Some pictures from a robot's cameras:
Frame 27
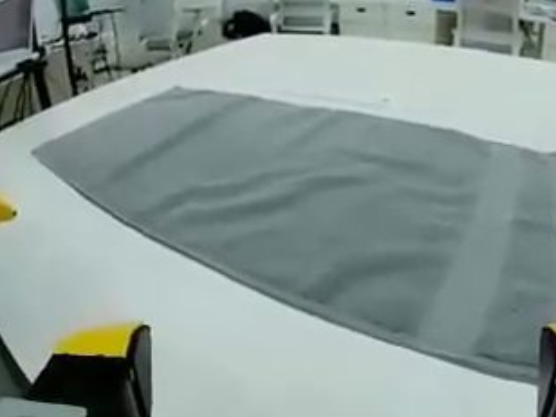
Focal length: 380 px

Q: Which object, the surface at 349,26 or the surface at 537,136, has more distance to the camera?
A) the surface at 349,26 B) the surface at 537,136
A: A
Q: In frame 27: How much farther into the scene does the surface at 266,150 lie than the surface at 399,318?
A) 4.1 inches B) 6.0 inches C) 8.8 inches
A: C
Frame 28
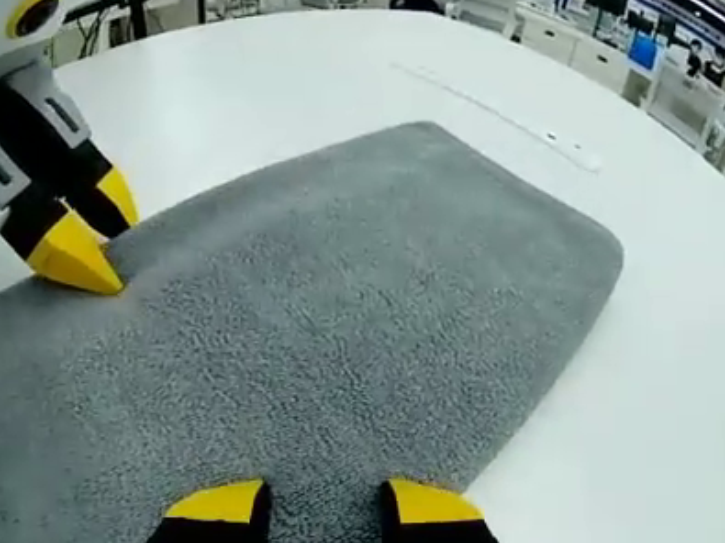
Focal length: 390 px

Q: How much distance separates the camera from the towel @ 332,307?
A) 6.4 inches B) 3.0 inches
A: A
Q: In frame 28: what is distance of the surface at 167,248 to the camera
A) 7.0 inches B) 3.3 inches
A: A
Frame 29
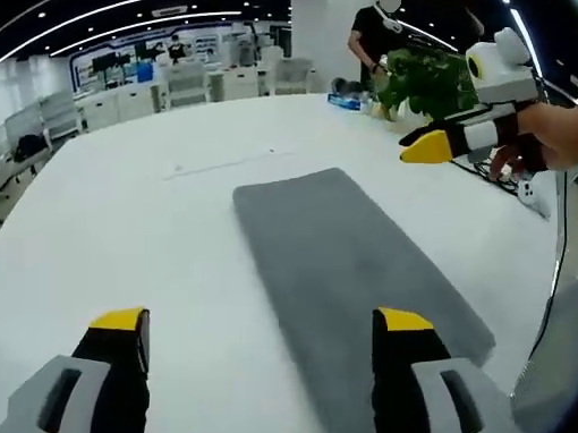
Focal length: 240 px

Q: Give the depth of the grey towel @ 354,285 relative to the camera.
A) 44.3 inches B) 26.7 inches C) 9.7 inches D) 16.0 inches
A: C
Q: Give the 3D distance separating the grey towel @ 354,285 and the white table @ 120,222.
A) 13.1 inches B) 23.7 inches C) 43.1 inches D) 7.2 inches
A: A
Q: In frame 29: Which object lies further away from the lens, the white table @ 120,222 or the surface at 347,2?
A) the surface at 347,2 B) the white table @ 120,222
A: A
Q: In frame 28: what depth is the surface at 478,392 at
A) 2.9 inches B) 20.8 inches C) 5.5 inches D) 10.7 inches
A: C
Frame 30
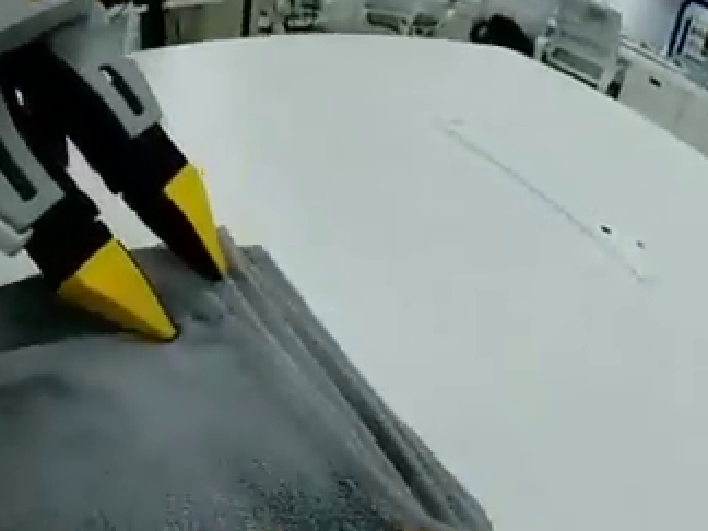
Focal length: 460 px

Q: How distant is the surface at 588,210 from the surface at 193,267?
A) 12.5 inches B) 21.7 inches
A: A
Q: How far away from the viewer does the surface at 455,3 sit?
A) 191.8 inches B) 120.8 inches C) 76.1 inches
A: B
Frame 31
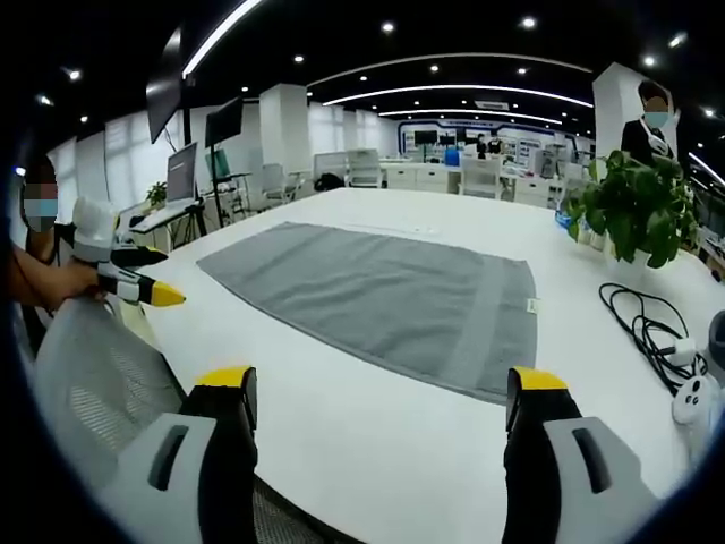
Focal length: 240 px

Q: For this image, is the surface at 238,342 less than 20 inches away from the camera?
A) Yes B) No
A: A
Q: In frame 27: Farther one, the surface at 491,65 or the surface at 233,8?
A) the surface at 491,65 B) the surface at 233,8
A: B
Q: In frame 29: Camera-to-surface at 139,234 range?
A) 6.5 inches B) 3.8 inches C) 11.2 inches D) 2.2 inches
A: C
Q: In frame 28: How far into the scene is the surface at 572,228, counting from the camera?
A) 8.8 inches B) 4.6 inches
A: A
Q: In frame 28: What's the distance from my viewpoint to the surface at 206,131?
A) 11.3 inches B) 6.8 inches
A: A
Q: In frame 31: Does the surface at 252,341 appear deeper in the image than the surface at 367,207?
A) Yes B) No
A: B
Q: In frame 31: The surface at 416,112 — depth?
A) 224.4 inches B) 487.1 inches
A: A
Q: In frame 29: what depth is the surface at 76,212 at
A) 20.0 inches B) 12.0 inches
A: B
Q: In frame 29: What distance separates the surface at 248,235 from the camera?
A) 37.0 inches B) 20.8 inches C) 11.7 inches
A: C
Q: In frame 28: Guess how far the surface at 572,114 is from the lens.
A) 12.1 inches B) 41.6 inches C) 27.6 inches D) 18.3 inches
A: D
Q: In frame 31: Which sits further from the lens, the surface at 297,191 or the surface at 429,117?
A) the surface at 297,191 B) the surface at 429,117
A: B
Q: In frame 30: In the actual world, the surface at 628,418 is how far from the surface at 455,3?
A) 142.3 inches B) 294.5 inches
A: A
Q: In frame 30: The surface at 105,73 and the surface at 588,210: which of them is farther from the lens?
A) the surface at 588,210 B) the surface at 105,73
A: A
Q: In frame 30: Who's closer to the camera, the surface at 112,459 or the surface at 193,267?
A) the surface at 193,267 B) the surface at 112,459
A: B
